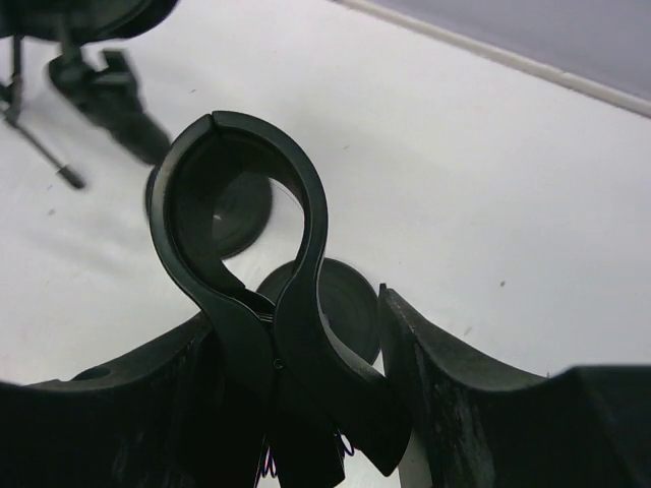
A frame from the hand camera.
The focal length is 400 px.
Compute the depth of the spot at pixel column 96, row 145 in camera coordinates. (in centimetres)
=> around 35.9 centimetres
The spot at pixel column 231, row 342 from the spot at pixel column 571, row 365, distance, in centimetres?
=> around 31.6 centimetres
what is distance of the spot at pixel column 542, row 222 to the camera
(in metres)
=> around 0.338 metres
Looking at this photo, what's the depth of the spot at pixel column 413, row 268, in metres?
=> around 0.332 metres
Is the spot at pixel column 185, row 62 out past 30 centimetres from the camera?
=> yes
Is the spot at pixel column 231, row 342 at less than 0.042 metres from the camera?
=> no
